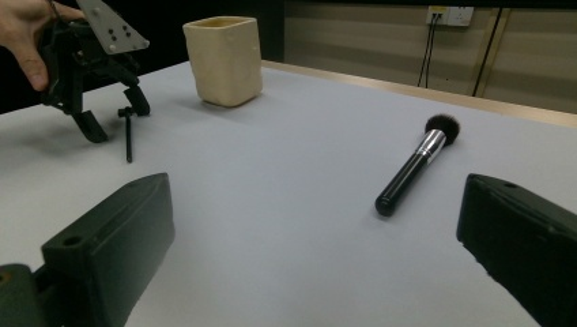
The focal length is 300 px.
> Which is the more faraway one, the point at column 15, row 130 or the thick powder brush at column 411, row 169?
The point at column 15, row 130.
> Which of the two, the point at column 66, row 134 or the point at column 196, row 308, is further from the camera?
The point at column 66, row 134.
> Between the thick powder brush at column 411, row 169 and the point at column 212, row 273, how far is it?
7.2 inches.
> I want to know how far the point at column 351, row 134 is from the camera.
13.6 inches.
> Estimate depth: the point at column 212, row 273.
7.8 inches.
